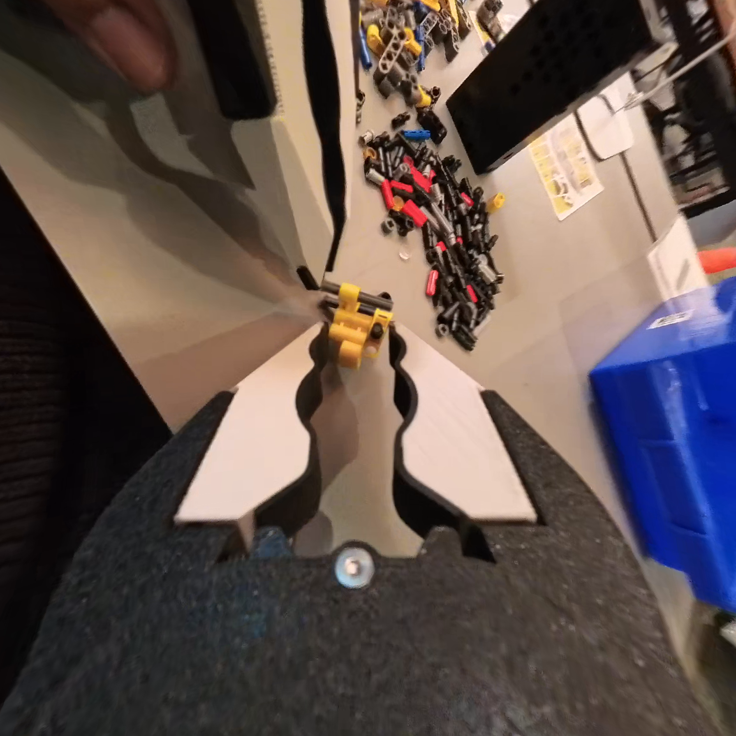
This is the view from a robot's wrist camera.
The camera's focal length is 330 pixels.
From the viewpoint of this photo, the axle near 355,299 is 137 mm away.
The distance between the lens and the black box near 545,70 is 187 mm.
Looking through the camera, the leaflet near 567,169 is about 329 mm away.
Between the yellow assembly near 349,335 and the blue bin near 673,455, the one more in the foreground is the yellow assembly.
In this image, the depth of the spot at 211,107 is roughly 92 mm.
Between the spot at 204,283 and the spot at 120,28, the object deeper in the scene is the spot at 204,283.
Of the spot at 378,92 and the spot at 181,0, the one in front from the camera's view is the spot at 181,0.
